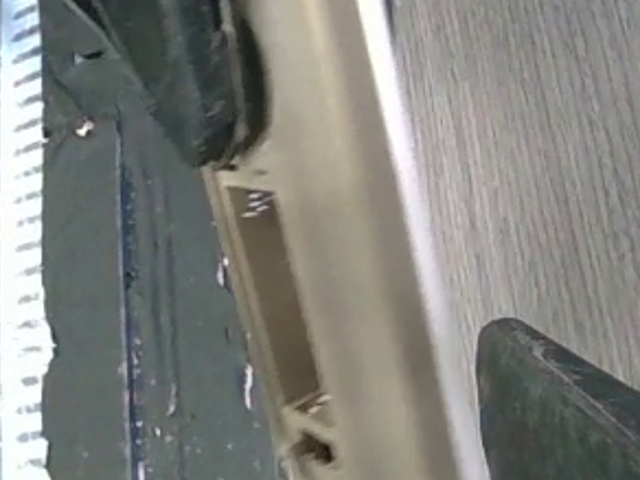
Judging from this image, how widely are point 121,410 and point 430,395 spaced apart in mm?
226

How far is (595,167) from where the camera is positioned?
0.945ft

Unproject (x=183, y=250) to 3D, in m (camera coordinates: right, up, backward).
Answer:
(-0.052, -0.004, -0.353)

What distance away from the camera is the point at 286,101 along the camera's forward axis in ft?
0.461

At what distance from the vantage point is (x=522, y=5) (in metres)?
0.309

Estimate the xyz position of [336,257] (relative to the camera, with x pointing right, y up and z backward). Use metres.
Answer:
(0.002, -0.003, -0.141)

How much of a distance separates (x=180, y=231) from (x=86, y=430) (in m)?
0.083

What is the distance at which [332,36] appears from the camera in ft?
0.446

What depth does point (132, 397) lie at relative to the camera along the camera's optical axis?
0.349 metres

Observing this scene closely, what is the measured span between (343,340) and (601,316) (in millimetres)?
156

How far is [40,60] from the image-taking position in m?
0.405

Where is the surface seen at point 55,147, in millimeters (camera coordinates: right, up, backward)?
(-111, 39, -390)

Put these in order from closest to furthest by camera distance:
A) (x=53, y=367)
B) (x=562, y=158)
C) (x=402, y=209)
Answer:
(x=402, y=209) → (x=562, y=158) → (x=53, y=367)

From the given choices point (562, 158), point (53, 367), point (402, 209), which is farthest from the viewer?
point (53, 367)

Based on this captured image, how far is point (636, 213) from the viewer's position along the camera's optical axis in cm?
28.0

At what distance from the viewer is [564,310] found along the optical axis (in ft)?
0.932

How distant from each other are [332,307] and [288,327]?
1.9cm

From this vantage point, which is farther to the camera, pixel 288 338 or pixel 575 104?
pixel 575 104

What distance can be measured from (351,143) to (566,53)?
0.182 meters

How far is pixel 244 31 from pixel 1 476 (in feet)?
0.936

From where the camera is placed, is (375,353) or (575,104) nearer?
(375,353)

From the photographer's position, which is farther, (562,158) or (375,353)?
(562,158)

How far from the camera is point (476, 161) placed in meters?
0.307
